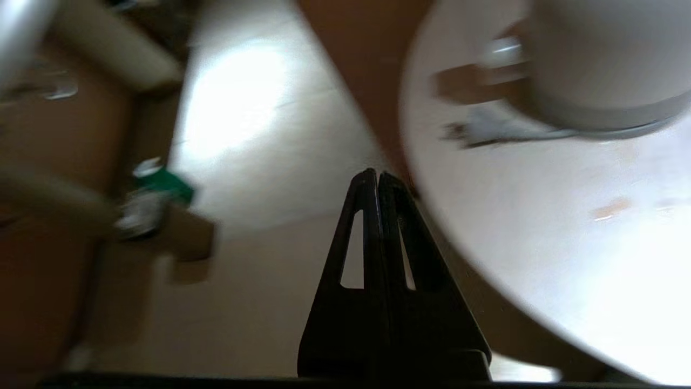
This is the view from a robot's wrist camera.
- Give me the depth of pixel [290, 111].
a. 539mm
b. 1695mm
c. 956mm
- b
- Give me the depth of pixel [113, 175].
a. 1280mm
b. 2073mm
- b
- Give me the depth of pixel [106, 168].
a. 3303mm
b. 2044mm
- b
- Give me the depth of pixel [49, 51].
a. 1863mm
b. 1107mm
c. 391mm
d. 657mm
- a
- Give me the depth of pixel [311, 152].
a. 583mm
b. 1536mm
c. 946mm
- b
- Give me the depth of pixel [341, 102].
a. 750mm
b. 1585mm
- b
